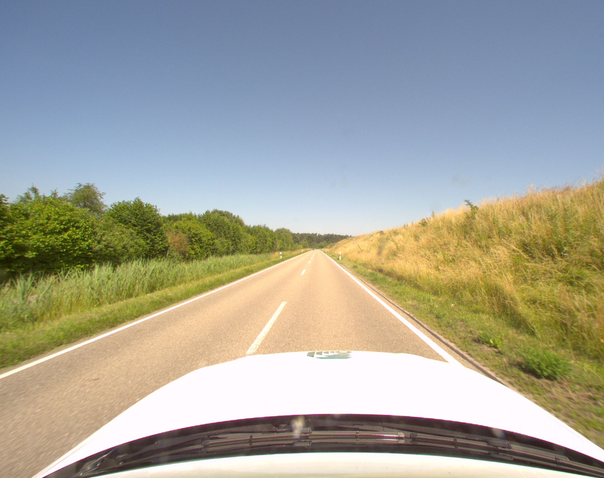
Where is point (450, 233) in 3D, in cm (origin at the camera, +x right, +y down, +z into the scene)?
(842, -29, 1477)

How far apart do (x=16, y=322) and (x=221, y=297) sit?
438 cm

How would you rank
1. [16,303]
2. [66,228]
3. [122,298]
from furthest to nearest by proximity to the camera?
[66,228] → [122,298] → [16,303]

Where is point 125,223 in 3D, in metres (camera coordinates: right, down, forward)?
(-11.84, -1.00, 19.79)

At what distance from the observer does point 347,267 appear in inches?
864

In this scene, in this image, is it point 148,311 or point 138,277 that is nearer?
point 148,311

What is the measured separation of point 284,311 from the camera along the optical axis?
22.0ft

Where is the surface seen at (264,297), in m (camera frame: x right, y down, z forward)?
(-1.14, 1.82, 8.66)

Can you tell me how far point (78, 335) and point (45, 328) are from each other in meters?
1.35

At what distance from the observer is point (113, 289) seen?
27.9 ft

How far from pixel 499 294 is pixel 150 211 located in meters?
21.9

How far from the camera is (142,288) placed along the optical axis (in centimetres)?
1056

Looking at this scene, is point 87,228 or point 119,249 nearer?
point 87,228

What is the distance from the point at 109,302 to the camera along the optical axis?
8790 mm

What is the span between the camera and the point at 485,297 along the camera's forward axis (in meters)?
6.76

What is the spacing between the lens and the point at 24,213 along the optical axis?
1348 centimetres

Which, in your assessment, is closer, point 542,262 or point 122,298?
point 542,262

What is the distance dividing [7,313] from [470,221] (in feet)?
64.6

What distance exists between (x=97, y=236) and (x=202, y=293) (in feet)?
33.2

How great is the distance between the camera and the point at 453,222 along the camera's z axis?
56.7ft

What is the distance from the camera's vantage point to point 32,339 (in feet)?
15.4

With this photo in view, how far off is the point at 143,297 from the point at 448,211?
22.3 metres

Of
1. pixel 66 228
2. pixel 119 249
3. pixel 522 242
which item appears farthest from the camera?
pixel 119 249
